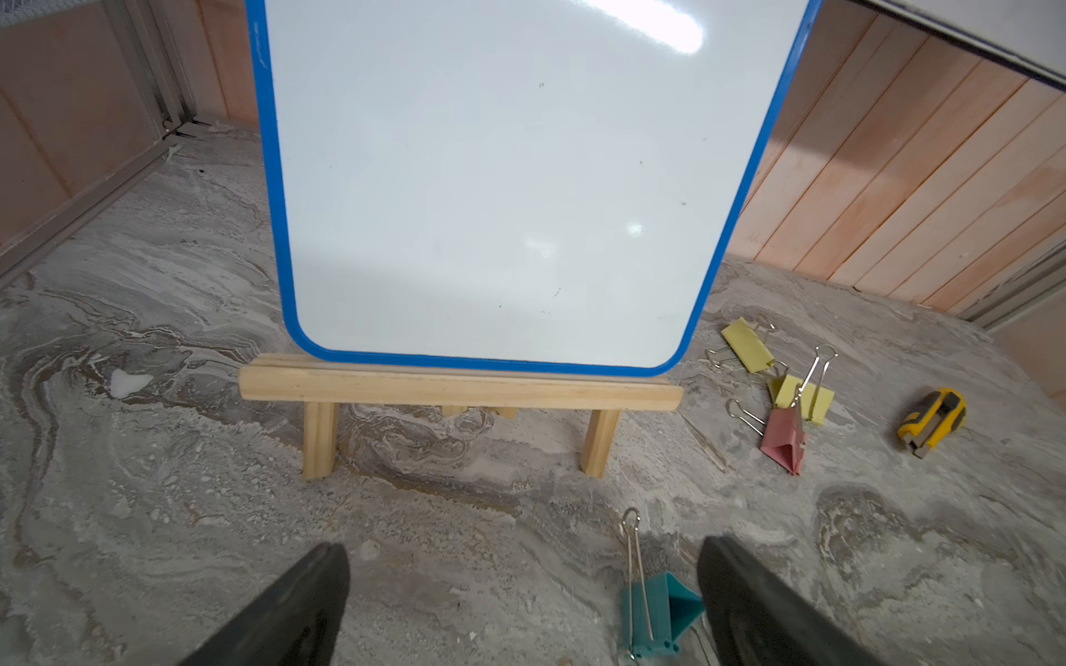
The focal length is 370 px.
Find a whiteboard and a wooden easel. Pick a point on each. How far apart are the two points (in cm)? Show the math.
Whiteboard: at (512, 156), depth ≈ 15.2 cm
Wooden easel: at (297, 378), depth ≈ 16.6 cm
Difference across the image ≈ 12.9 cm
Depth difference = 16.6 − 15.2 = 1.4 cm
Distance = √(difference across the image² + depth difference²) = √(12.9² + 1.4²) = 13.0 cm
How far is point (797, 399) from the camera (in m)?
0.339
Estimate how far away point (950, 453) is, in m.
0.380
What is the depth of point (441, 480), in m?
0.235
